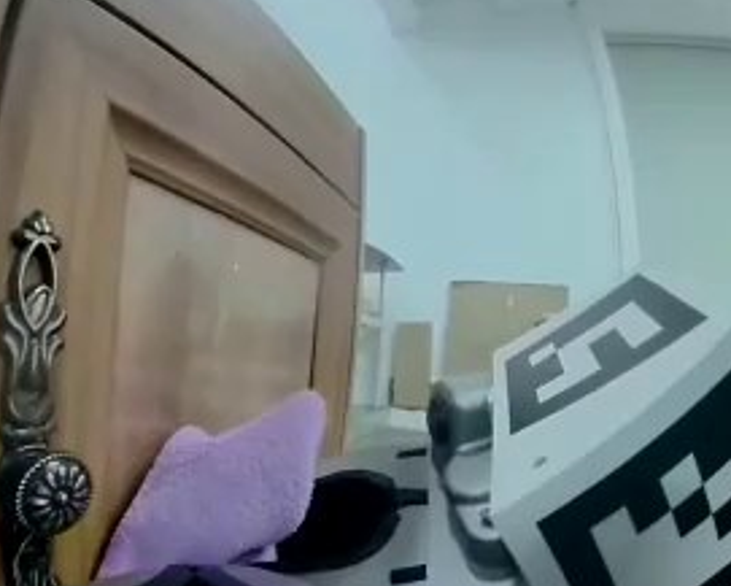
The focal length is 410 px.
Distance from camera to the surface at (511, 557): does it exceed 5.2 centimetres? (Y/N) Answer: Y
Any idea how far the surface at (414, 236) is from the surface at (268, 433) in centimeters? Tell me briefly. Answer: ~243.6 centimetres
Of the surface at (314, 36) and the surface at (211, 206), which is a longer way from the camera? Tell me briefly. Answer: The surface at (314, 36) is farther.
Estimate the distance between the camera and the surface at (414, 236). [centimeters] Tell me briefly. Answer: Its depth is about 252.0 centimetres.
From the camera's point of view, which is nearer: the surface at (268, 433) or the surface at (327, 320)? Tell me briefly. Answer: The closer one is the surface at (268, 433).
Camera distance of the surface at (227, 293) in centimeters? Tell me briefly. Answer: 18.2 centimetres, roughly.
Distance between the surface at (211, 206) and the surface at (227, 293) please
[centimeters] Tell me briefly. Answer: That's roughly 4.0 centimetres.
